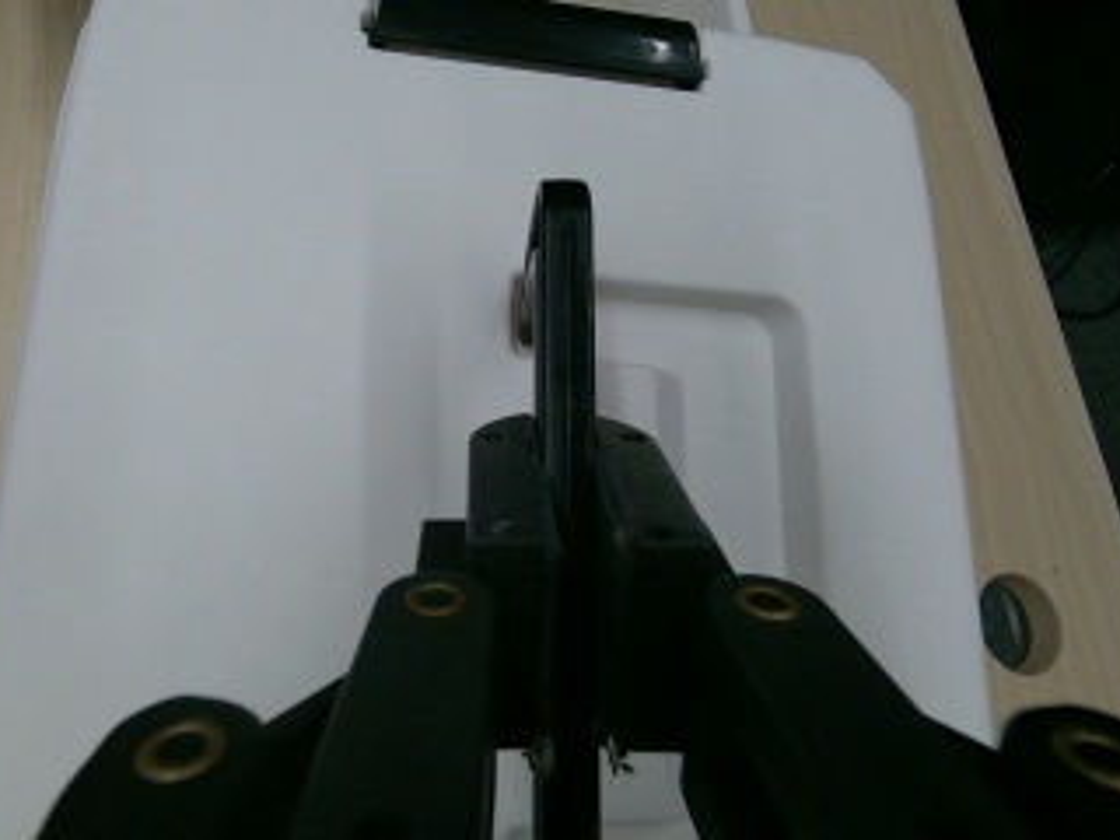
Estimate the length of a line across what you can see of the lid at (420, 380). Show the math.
Actual size: about 17.5 cm
Edge pixels: (13, 425), (942, 324)
Apparent size = sqrt((942 - 13)^2 + (425 - 324)^2) = 934 px
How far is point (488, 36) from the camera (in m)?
0.144
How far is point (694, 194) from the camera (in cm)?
15.4
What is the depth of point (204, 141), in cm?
13.3
